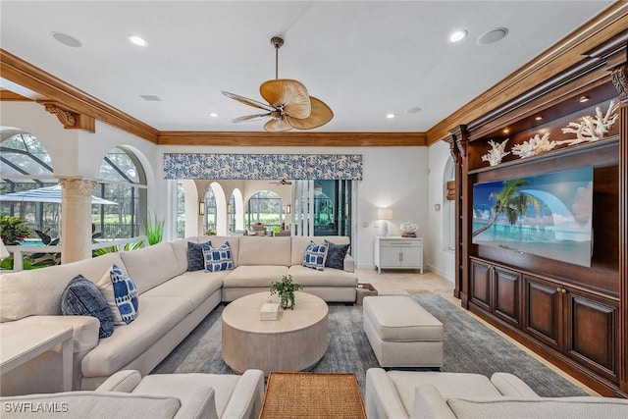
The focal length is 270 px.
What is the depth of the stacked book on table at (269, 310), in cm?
235.7
